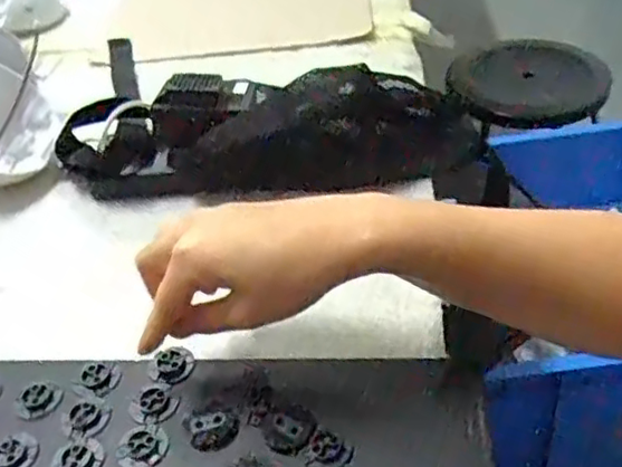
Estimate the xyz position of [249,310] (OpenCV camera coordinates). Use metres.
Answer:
(-0.032, 0.040, 0.368)

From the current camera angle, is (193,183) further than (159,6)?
No

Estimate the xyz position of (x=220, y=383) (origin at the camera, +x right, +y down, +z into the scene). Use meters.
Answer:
(-0.053, 0.088, 0.414)

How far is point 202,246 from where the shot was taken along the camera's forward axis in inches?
14.02

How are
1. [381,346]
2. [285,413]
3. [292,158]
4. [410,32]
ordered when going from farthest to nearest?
[410,32] → [292,158] → [381,346] → [285,413]

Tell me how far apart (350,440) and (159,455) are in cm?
10.4

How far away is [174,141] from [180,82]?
0.046m

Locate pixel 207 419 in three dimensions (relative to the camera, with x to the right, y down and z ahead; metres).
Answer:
(-0.058, 0.105, 0.398)

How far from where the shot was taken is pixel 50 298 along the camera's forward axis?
20.12 inches

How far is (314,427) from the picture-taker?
0.386 meters

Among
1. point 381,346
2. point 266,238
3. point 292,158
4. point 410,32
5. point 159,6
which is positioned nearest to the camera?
point 266,238

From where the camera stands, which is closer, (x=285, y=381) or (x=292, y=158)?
(x=285, y=381)

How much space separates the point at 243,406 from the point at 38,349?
164 millimetres

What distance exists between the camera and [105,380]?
1.414 ft

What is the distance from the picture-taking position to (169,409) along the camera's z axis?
407 mm

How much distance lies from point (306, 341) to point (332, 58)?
38.9 centimetres

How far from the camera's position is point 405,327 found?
0.454 metres

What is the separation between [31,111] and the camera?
0.631m

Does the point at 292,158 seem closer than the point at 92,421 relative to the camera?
No

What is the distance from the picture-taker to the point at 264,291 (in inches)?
14.22

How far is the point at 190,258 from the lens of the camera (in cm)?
35.9

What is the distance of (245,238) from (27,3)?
0.626 metres

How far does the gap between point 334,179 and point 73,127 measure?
213mm
